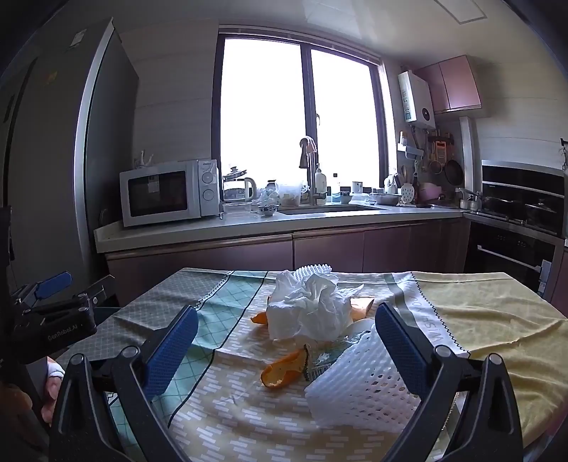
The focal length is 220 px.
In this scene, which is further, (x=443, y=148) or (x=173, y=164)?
(x=443, y=148)

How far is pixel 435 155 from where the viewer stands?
166.3cm

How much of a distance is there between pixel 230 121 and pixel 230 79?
14.08 inches

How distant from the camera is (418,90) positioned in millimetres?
1362

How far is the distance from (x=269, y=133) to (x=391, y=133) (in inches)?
43.47

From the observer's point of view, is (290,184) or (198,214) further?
(290,184)

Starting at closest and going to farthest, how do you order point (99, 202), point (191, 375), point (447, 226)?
point (191, 375)
point (99, 202)
point (447, 226)

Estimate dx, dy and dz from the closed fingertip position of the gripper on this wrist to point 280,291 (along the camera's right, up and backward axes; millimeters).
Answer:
(-8, -32, -197)

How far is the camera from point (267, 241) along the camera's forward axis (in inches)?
30.98

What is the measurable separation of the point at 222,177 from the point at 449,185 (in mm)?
2036

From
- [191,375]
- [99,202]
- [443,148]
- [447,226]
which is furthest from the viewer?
[443,148]

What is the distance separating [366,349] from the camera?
0.537 feet

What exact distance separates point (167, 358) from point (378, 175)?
2.039m

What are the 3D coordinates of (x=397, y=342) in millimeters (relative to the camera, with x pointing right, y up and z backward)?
(49, -41, -78)

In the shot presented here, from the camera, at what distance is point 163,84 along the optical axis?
927mm

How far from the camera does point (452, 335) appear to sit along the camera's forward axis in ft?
0.800

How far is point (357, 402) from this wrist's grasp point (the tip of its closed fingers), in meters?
0.116

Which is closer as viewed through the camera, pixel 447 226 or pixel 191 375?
pixel 191 375

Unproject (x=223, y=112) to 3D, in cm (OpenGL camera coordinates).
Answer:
(-42.2, 91.2, -124.1)

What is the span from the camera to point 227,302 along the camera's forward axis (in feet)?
1.279

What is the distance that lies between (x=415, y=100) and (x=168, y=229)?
2.150 meters

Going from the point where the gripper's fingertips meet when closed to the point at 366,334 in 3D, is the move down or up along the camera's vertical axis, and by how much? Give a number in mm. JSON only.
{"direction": "down", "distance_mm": 43}

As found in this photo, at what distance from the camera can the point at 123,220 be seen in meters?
0.802

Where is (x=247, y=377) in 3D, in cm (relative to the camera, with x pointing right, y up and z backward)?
(-4.3, -15.4, -21.9)

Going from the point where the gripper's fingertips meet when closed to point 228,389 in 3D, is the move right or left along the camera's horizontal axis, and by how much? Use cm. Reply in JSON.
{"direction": "left", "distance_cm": 6.5}

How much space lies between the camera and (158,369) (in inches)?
2.38

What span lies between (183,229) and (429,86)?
2.547 m
